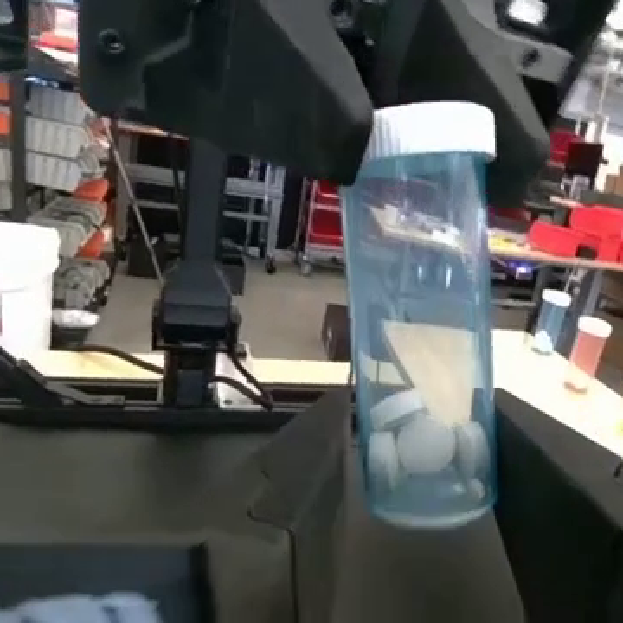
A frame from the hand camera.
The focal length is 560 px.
**Question:** Seen through the front of a slide of this image, which side holds the blue bottle @ column 416, row 199, left or right?
[1] right
[2] left
**Answer:** 1

**Question:** If the image were mirrored left to right before planning, on which side, right or left, would the blue bottle @ column 416, row 199 appear?
[1] left
[2] right
**Answer:** 1

